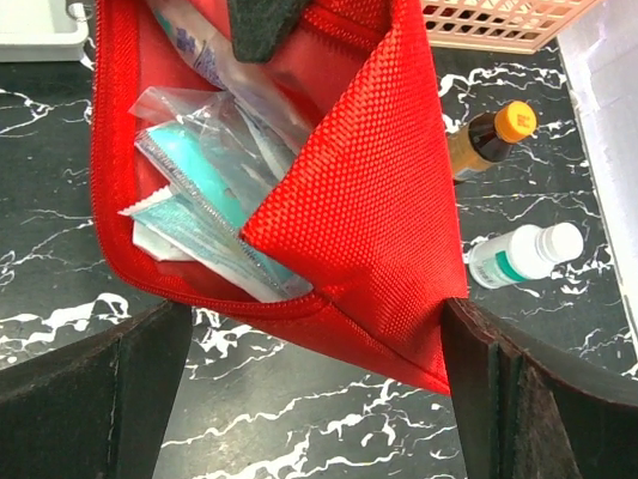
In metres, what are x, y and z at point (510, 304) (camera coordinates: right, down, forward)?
(0.183, 0.062, 0.440)

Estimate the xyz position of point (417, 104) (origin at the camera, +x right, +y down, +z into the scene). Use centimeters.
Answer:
(2.1, -2.9, 10.0)

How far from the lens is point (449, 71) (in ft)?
1.566

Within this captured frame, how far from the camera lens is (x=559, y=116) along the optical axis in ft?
1.699

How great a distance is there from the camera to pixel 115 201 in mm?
161

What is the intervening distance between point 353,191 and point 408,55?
30 millimetres

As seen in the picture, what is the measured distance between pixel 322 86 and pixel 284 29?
1.6 cm

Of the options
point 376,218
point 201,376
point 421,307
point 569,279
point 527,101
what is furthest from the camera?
point 527,101

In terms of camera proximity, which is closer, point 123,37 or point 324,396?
point 123,37

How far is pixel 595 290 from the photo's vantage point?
48.1 centimetres

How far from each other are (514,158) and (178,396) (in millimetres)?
389

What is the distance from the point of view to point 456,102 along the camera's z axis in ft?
1.547

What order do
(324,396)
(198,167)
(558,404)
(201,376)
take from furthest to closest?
(324,396)
(201,376)
(198,167)
(558,404)

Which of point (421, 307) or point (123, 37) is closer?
point (421, 307)

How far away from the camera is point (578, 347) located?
0.456 meters

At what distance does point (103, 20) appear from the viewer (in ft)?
0.494

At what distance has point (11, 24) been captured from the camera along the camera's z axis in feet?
1.127

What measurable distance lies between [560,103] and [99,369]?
56.6 cm

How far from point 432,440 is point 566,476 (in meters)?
0.346

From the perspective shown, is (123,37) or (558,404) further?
(123,37)

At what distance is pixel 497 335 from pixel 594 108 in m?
0.545

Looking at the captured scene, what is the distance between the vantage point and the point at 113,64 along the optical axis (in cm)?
15.5

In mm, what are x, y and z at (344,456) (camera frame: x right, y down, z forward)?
(20, 167, 357)
